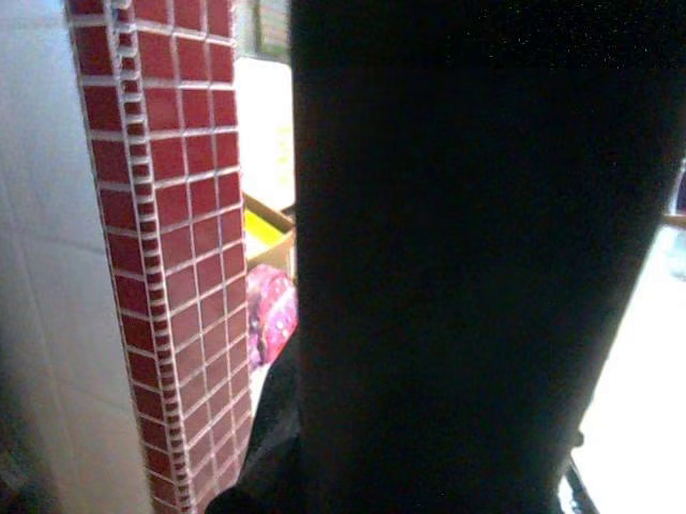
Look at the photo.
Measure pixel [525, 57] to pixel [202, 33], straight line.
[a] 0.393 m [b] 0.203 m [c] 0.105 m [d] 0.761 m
a
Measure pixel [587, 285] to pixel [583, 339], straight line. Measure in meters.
0.009 m.
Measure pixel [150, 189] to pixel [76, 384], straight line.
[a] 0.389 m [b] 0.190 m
a
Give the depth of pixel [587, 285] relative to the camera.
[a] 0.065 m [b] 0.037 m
a
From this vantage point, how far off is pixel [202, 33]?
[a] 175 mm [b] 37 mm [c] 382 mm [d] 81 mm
c
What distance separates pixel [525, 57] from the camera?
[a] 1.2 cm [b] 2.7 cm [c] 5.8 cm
c
